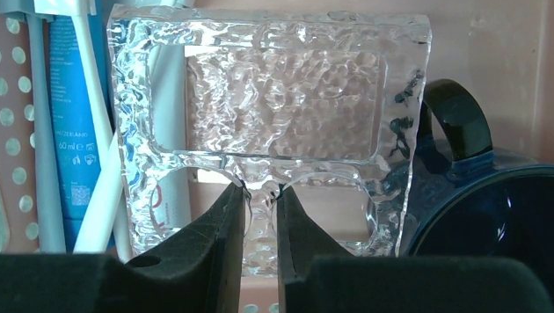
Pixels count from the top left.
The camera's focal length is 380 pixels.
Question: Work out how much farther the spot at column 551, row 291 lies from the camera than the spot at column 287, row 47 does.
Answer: 4.6 centimeters

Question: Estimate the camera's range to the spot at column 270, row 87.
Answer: 13.1 centimeters

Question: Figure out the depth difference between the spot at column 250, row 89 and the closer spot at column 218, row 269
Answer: 5.4 centimeters

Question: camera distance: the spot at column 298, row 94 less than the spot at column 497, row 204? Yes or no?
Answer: yes

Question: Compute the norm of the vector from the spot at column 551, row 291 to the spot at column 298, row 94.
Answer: 14.6 centimeters

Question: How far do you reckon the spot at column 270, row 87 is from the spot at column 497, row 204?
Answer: 15.2 centimeters

